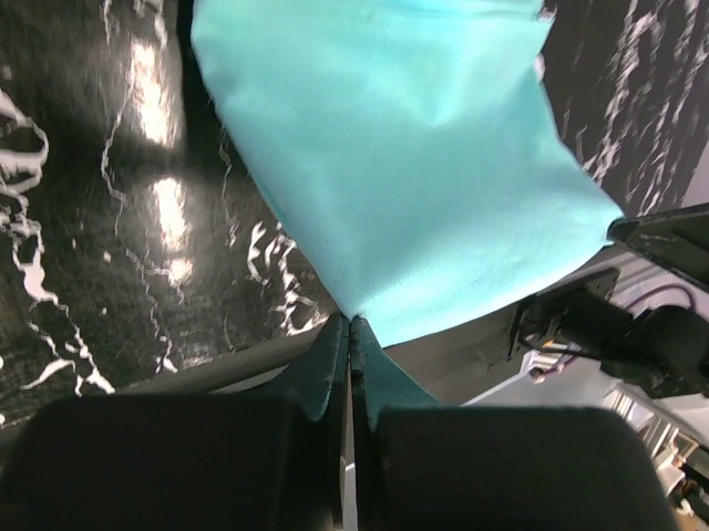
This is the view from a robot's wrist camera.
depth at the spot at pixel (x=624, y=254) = 0.56m
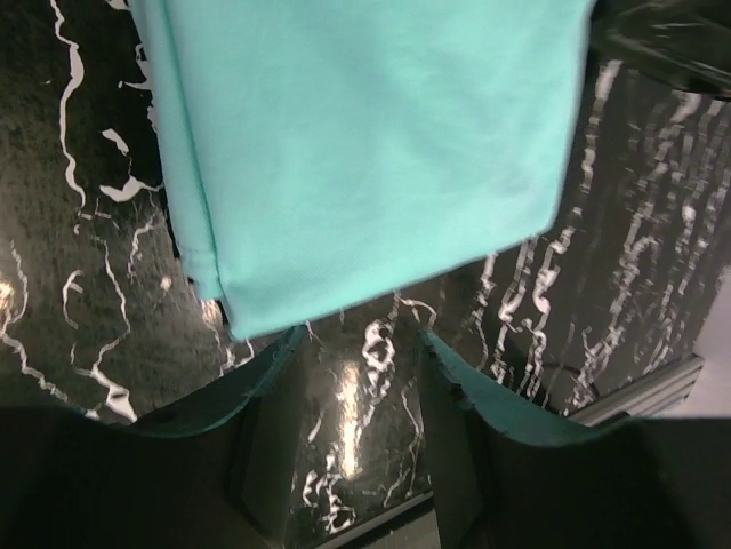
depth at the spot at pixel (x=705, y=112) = 0.40m
